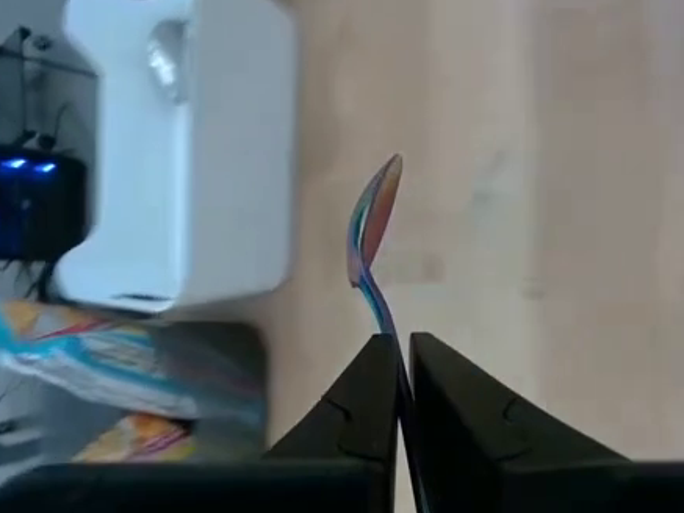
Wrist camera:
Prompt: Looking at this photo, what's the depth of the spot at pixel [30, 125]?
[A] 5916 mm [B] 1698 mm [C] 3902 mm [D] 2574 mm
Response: [D] 2574 mm

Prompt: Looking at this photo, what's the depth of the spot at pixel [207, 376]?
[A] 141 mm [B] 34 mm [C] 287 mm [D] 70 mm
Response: [C] 287 mm

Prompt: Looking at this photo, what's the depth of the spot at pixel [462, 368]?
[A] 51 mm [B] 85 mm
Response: [B] 85 mm

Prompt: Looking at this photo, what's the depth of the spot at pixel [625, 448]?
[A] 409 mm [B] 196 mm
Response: [B] 196 mm

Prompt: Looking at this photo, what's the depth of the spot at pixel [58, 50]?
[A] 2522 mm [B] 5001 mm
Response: [A] 2522 mm

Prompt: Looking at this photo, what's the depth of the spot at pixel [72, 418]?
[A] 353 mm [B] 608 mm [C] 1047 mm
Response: [A] 353 mm

